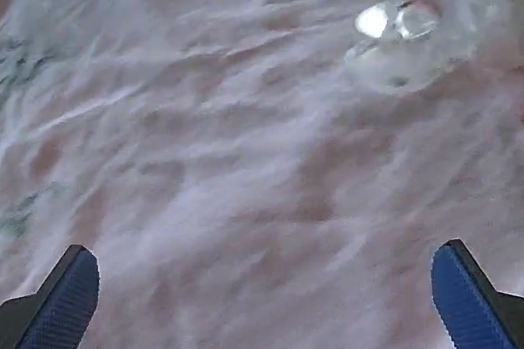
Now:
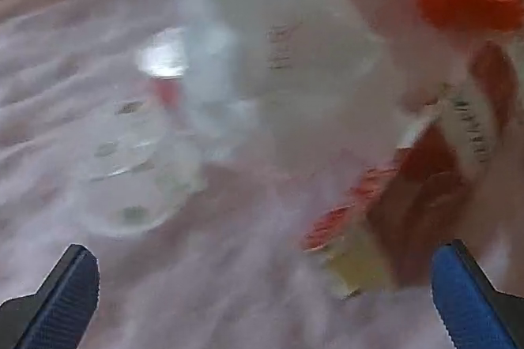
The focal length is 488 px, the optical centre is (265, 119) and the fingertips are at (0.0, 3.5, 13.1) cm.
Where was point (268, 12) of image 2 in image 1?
out of view
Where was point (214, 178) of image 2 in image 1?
[458, 67]
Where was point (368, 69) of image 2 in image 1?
out of view
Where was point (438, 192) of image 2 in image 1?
out of view
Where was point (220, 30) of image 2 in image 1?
out of view
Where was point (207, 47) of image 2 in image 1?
out of view
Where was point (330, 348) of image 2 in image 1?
out of view
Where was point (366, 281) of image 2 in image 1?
out of view
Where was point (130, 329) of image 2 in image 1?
[399, 157]
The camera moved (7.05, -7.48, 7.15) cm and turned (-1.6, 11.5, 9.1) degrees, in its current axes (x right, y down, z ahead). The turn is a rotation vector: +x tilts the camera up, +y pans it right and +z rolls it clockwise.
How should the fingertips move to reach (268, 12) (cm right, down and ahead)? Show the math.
Match in image 1: out of view, so can't triangulate
Depth by eye ≈ 16.3 cm
Right of the camera = (x - centre x) * depth / focal length = (268 - 265) * 16.3 / 488 = 0.1 cm
Down from the camera = (y - centre y) * depth / focal length = (12 - 119) * 16.3 / 488 = -3.6 cm
Offset = (right, down, depth) - fingertips = (0.1, -3.6, 16.3) - (0.0, 3.5, 13.1) = (0.1, -7.1, 3.2) cm
Would the fingertips close on that exact spot? no
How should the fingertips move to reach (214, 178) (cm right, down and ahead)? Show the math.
Match in image 1: (458, 67)
Lens distortion: large, but it mostly cancels out here
Corrected for the turn = (458, 67) rotated by (1.6, -11.5, -9.1) degrees = (342, 35)
Shift in y = 35 - 178 = -143 px
Pixels from centre = 35 - 119 = -84 px
Depth = (focal length * move down - pixels from centre * move ahead) / shift = (488 * (-7.48) - (-84) * 7.15) / (-143) = (-3650.24 - (-600.6)) / (-143) = -3049.64 / (-143) = 21.3 cm
Right of the camera = (x - centre x) * depth / focal length = (214 - 265) * 21.3 / 488 = -2.2 cm
Down from the camera = (y - centre y) * depth / focal length = (178 - 119) * 21.3 / 488 = 2.6 cm
Offset = (right, down, depth) - fingertips = (-2.2, 2.6, 21.3) - (0.0, 3.5, 13.1) = (-2.2, -0.9, 8.2) cm
Would the fingertips close on that exact spot? no
